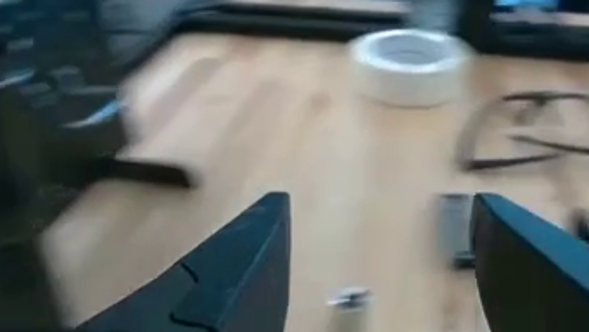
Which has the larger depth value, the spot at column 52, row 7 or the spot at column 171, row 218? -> spot at column 171, row 218
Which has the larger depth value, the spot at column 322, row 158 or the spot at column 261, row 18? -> spot at column 261, row 18
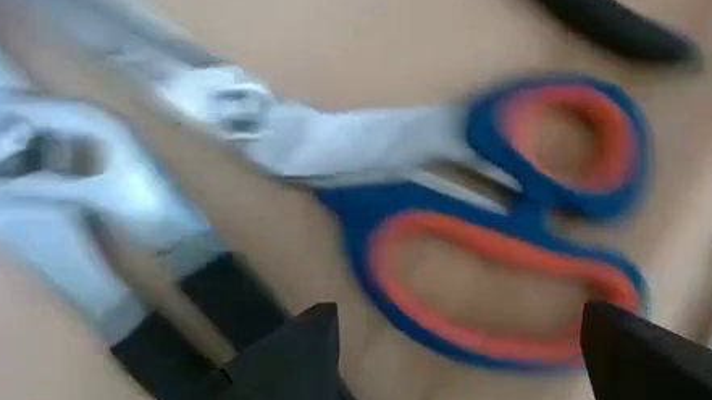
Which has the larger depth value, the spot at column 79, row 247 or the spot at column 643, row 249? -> spot at column 643, row 249
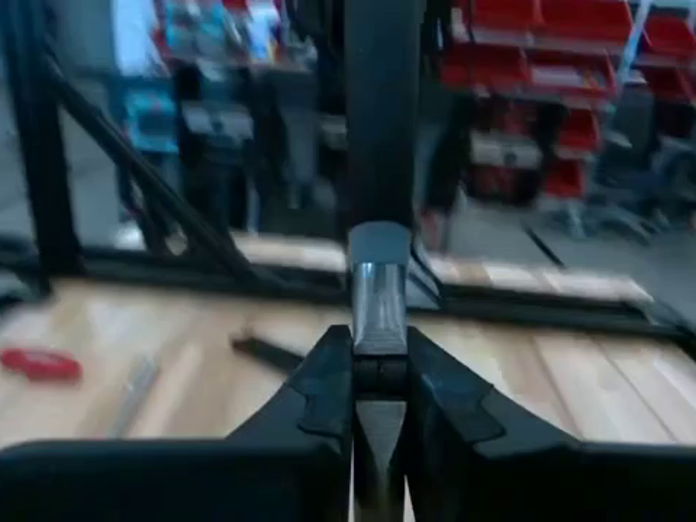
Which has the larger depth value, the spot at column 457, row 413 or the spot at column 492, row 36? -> spot at column 492, row 36
